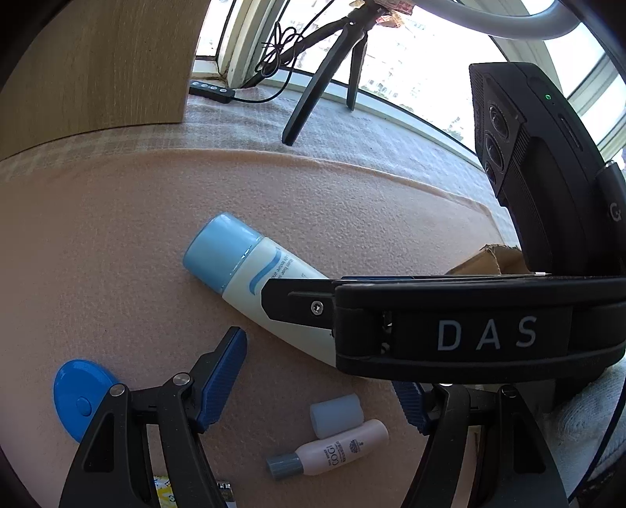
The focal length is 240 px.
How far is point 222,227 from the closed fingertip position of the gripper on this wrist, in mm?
77

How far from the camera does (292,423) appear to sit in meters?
0.125

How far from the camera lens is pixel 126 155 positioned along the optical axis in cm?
15.4

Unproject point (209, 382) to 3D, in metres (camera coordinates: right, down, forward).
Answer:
(-0.037, 0.042, 0.073)

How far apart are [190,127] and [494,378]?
0.295m

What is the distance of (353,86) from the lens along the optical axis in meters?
0.306

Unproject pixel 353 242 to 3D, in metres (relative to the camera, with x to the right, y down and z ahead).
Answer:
(0.035, -0.020, 0.210)

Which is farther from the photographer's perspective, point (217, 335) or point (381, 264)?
point (381, 264)

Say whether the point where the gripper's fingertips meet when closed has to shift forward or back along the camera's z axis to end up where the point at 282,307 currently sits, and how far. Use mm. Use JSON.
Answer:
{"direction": "back", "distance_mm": 28}

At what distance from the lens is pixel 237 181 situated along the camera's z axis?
0.624 feet

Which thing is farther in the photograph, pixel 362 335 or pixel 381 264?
pixel 381 264

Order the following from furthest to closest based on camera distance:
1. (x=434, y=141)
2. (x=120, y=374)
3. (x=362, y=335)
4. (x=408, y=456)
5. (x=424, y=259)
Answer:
(x=434, y=141) → (x=424, y=259) → (x=408, y=456) → (x=120, y=374) → (x=362, y=335)

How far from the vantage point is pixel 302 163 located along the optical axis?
0.229m

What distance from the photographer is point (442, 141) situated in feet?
1.638

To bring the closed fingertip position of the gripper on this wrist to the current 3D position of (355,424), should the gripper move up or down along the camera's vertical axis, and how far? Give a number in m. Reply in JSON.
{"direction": "down", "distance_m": 0.067}

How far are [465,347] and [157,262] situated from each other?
166mm

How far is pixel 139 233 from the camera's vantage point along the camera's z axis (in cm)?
13.7

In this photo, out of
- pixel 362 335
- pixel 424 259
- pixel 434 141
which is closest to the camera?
pixel 362 335

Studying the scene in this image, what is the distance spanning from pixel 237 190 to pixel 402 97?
460 mm

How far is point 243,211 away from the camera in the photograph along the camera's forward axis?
0.180 metres

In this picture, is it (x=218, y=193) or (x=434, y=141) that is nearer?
(x=218, y=193)

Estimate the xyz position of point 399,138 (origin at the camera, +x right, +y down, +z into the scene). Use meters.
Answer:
(0.166, -0.244, 0.395)

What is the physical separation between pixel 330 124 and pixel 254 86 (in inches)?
5.14

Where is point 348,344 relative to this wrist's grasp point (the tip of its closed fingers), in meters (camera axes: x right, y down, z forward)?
(0.009, -0.014, -0.070)

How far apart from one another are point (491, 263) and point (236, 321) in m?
0.222

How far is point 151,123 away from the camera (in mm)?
182
